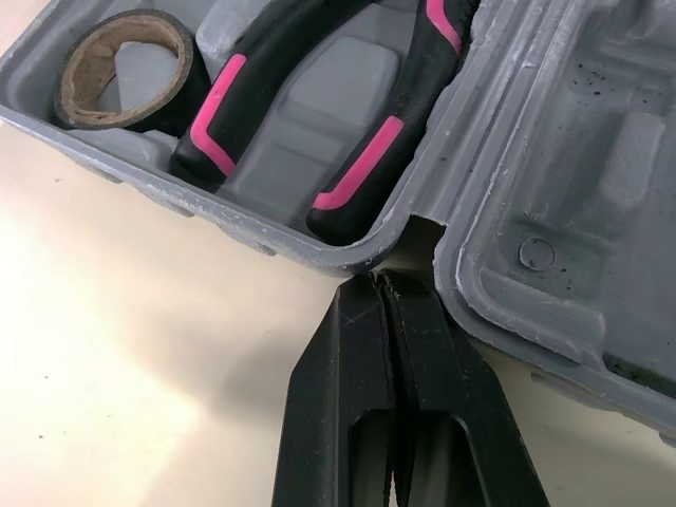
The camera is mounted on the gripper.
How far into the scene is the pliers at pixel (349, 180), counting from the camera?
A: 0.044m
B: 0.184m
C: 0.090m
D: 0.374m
C: 0.090m
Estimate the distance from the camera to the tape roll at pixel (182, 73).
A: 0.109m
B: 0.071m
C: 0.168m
A: 0.109m
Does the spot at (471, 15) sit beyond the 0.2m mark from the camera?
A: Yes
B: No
B: No
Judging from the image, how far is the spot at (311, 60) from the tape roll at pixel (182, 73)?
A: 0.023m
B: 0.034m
B: 0.034m
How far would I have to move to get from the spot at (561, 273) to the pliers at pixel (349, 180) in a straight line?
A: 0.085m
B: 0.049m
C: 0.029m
B: 0.049m
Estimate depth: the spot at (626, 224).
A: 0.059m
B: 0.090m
B: 0.090m
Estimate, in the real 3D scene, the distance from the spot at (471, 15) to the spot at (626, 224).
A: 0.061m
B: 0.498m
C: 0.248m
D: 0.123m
A: 0.061m
